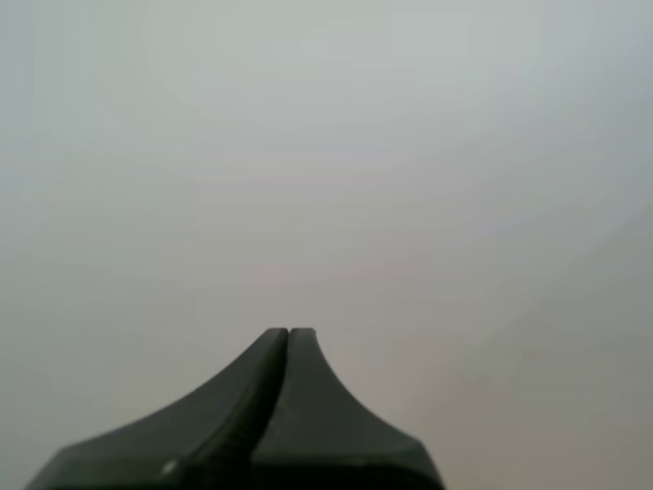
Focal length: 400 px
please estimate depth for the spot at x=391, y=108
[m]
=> 0.420 m
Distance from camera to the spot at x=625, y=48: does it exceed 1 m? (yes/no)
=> no
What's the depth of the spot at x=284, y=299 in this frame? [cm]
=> 44.9 cm
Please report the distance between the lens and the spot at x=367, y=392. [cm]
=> 47.0 cm
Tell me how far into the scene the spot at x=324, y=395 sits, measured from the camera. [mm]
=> 76 mm
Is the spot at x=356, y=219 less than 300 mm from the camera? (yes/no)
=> no
